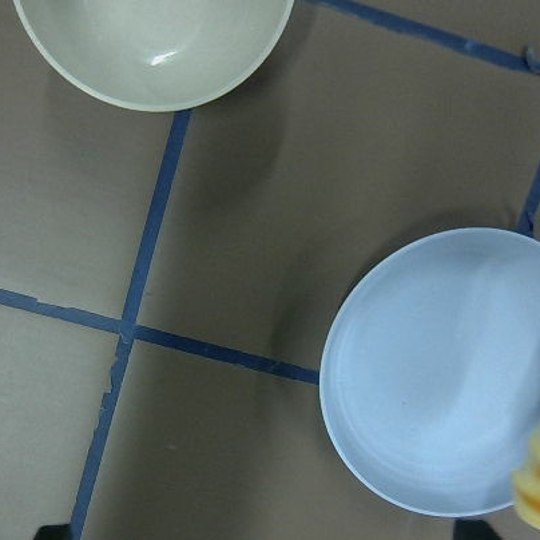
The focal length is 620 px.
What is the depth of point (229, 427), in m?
0.442
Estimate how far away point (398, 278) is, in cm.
42.1
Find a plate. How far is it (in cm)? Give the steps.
Location: (469, 333)
Opposite edges: (373, 491), (529, 238)
Size in the image = √((529 - 373)² + (491 - 238)²) = 297 px
True size ≈ 19.8 cm
Distance from the camera = focal length · true size / size in the image = 620 · 19.8 / 297 = 41.3 cm
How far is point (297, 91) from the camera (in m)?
0.406
